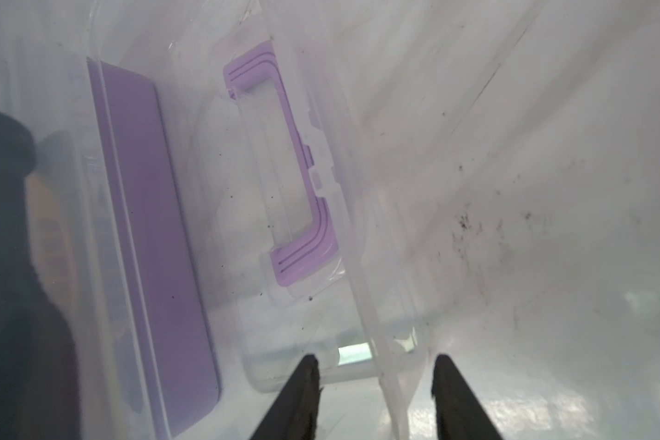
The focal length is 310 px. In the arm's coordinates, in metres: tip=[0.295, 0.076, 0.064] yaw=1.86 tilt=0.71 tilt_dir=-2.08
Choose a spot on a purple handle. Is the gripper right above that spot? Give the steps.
Purple handle: pixel (297, 258)
Where the gripper would land: (429, 319)
Offset right in the image ~ -0.080 m
Offset up in the image ~ 0.020 m
Image right, in the arm's axes = (cos(yaw), sin(yaw)) = (cos(1.86), sin(1.86)) = (-0.285, 0.958)
Image up, in the arm's axes = (-sin(yaw), cos(yaw)) = (-0.958, -0.285)
Move = offset right * image right + offset up * image up = -0.080 * (-0.285, 0.958) + 0.020 * (-0.958, -0.285) = (0.004, -0.082) m
Target = tip + move = (0.295, 0.076) + (0.004, -0.082) = (0.299, -0.006) m
Distance to move = sqrt(0.004**2 + (-0.082)**2) = 0.082 m
Lined up (within 0.02 m)? 0.082 >= 0.02, so no
